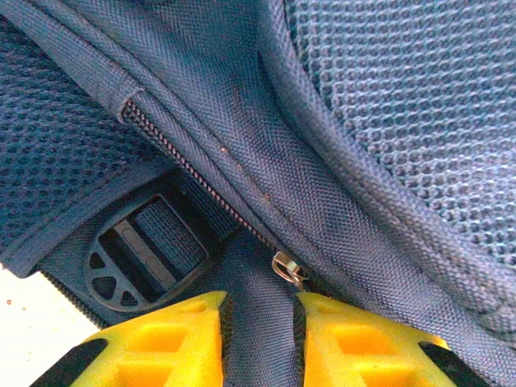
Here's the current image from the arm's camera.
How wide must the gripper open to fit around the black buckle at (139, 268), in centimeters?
Somewhere near 4.0 cm.
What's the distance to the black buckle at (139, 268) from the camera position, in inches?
Its depth is about 3.8 in.
